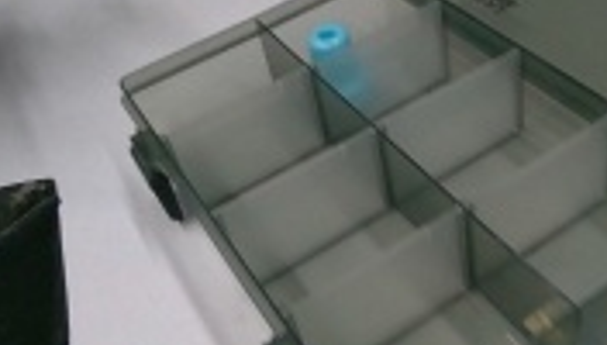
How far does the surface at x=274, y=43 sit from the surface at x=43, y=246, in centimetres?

24.4 cm

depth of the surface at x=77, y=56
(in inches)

16.4 in

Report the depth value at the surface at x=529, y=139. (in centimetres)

29.5 cm

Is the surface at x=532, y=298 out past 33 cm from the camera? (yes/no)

No

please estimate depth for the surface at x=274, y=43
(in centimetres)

32.0 cm

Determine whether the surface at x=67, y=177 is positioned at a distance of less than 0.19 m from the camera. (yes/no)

No

